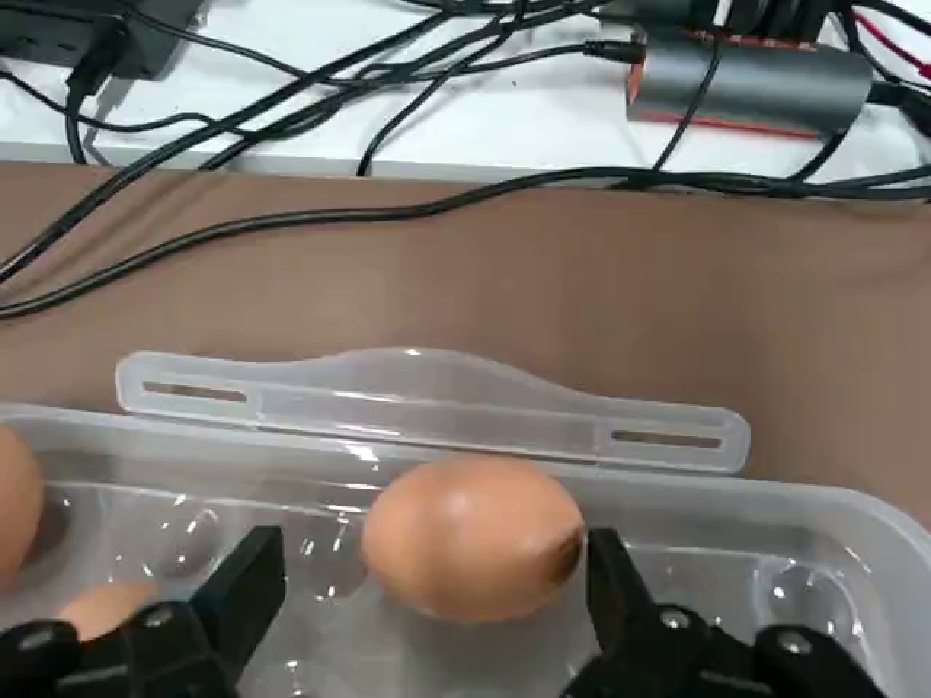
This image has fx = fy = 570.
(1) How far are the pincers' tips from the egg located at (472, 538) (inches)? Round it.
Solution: 1in
